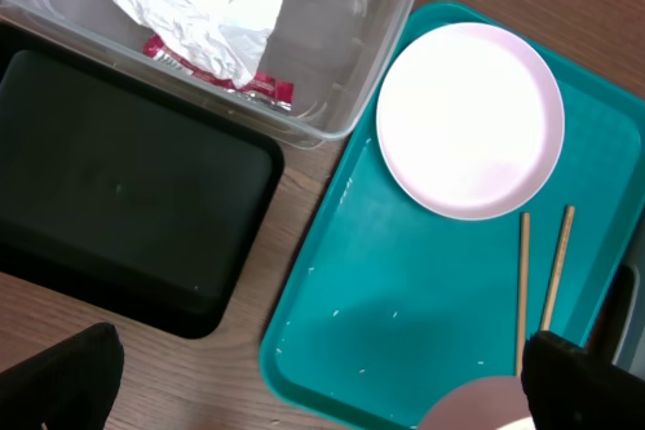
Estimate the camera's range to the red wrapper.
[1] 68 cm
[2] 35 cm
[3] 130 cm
[2]
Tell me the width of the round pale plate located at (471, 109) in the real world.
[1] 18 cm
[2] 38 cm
[1]
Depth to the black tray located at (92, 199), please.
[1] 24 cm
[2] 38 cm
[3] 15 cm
[2]
